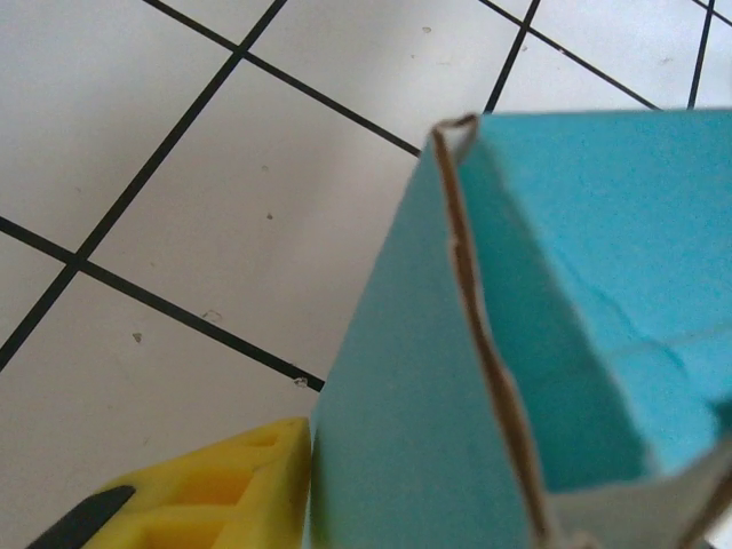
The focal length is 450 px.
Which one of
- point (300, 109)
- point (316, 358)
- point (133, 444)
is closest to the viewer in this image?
point (133, 444)

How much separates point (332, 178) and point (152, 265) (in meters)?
0.070

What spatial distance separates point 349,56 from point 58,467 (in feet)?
0.580

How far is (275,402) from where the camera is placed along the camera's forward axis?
142mm

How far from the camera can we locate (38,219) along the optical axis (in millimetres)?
139

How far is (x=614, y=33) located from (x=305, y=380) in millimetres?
243

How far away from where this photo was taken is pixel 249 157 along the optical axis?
0.164 meters

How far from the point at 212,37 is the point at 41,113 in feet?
0.220

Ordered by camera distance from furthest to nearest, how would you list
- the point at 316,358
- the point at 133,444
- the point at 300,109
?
the point at 300,109 → the point at 316,358 → the point at 133,444

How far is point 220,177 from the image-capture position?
0.521 ft

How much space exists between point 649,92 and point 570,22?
5.5 centimetres

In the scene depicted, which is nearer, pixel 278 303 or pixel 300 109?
pixel 278 303

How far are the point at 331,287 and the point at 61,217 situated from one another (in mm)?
89

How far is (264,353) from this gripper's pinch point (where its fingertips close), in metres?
0.063

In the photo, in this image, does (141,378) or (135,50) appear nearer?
(141,378)

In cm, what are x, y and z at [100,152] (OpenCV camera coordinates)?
(-8.8, -4.2, 15.0)

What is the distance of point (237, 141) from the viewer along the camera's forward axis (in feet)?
0.539

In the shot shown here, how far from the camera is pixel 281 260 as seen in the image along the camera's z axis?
0.512 ft

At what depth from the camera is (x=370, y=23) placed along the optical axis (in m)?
0.197

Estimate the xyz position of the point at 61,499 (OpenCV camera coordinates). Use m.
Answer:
(-0.082, 0.060, 0.121)

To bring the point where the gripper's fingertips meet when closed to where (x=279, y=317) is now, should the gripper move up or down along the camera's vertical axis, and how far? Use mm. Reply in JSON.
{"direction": "up", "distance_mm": 21}

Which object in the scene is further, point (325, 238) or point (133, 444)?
point (325, 238)

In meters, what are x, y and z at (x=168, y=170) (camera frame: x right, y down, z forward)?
(-0.067, -0.036, 0.155)

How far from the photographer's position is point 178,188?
0.505 feet

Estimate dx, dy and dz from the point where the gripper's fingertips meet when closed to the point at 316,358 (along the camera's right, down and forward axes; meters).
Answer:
(-0.017, -0.007, 0.056)

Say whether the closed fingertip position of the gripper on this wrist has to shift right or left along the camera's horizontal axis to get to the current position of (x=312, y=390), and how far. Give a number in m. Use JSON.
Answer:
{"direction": "left", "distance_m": 0.018}

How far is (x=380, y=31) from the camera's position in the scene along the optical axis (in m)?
0.197
